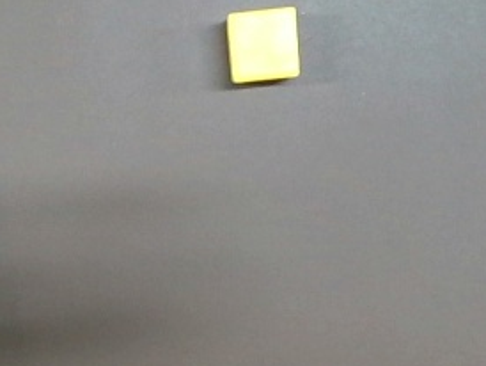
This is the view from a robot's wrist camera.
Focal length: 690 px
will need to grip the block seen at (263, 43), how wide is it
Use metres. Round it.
~0.05 metres
